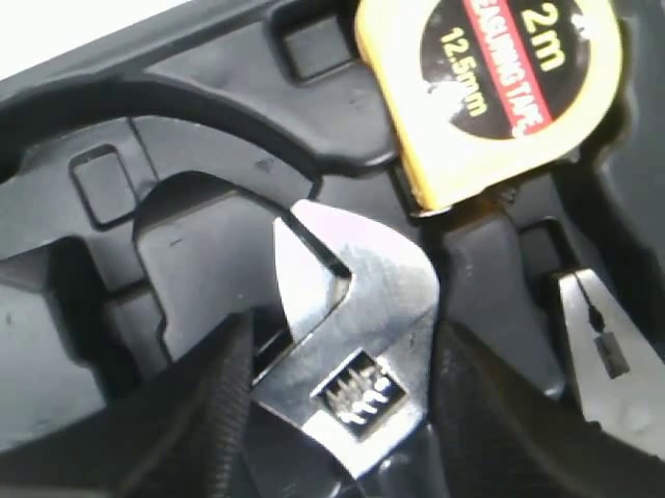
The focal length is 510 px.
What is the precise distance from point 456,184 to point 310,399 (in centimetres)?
6.1

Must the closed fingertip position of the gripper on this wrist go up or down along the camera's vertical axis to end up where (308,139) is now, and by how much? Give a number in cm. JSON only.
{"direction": "up", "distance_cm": 5.3}

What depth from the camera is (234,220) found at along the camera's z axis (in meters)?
0.123

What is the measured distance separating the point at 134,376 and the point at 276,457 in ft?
0.130

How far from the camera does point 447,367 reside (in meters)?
0.107

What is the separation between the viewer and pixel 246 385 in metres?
0.111

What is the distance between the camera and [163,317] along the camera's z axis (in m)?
0.123

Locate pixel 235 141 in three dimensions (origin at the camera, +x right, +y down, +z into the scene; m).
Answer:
(-0.024, -0.022, 0.130)

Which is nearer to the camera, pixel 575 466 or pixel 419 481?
pixel 575 466

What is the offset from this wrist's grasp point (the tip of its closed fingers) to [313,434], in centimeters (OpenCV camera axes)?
(-0.6, 1.6, 0.3)

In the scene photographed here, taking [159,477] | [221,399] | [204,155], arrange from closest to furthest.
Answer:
[159,477] < [221,399] < [204,155]

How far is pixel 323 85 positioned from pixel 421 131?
0.077 ft

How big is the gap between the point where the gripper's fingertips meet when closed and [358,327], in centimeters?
1.1

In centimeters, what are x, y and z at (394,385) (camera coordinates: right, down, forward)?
(1.5, 3.8, 12.4)

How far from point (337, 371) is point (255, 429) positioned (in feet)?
0.081

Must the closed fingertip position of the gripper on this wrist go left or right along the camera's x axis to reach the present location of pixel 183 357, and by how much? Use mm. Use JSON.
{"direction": "left", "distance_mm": 28}

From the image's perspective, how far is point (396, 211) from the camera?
12.6 centimetres

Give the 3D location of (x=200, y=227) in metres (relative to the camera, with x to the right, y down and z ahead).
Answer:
(-0.031, 0.000, 0.123)

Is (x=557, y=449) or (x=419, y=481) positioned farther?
(x=419, y=481)

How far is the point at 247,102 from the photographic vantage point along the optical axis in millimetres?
112

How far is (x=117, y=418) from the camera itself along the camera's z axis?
7.2cm

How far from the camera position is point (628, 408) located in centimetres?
12.5

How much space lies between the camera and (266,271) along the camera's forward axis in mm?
124

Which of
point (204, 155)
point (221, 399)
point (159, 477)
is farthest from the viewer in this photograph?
point (204, 155)

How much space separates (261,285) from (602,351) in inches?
3.30

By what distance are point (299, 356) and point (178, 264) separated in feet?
0.119
